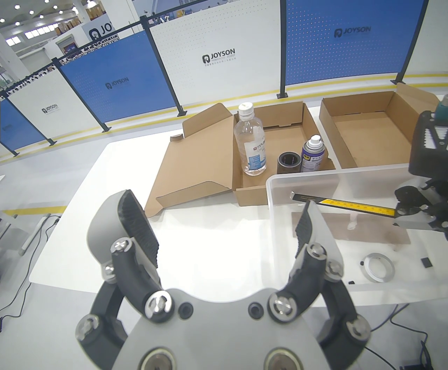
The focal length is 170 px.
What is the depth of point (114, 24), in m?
1.992
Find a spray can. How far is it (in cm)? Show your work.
Pixel: (313, 150)
Opposite edges: (302, 151), (323, 156)
Apparent size = sqrt((323 - 302)**2 + (156 - 151)**2) = 22 px
Physical size ~ 4.3 cm
Depth = focal length * physical size / apparent size = 170 * 4.3 / 22 = 33.2 cm
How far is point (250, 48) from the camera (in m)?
1.907
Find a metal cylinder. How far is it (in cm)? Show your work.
Pixel: (288, 163)
Opposite edges: (277, 162), (300, 162)
Apparent size = 300 - 277 = 23 px
Physical size ~ 4.9 cm
Depth = focal length * physical size / apparent size = 170 * 4.9 / 23 = 36.2 cm
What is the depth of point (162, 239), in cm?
41.0
